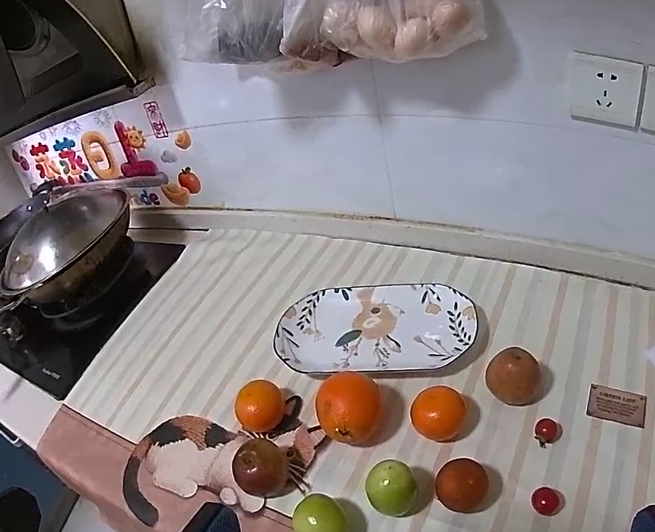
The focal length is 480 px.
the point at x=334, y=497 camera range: 0.477 m
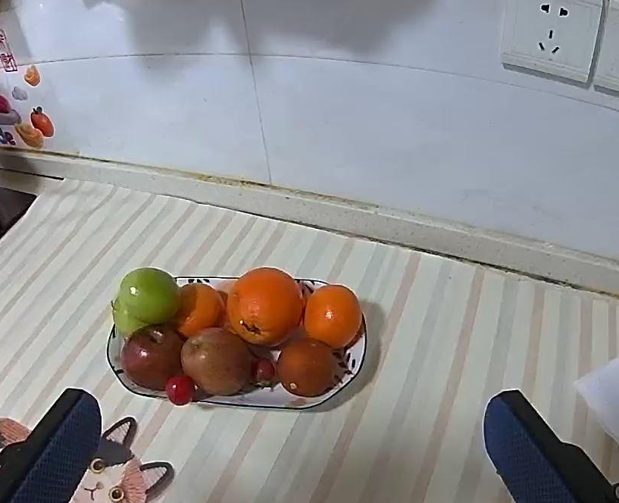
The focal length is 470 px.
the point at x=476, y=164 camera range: 0.479 m
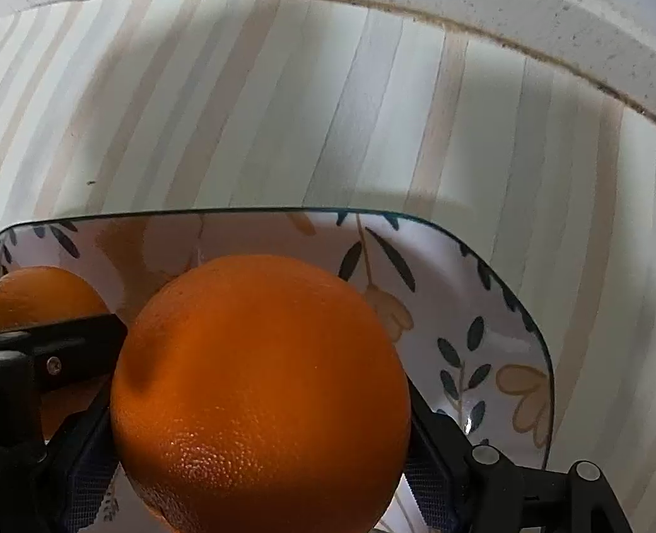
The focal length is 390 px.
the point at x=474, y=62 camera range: 0.154 m
